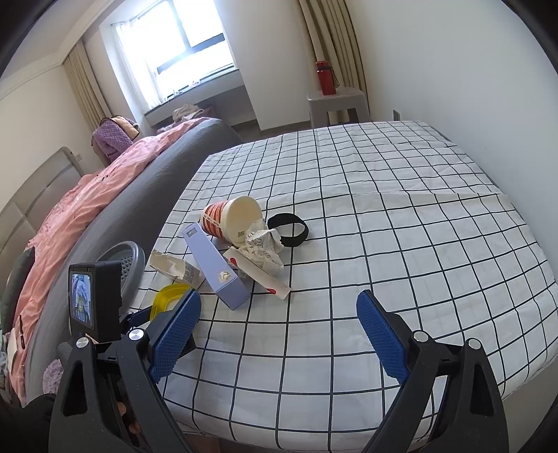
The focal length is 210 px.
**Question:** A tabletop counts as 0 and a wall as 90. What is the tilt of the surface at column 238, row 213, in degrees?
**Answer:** 74

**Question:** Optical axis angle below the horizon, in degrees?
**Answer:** 41

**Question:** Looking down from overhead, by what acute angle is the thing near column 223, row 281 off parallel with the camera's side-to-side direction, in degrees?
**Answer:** 52

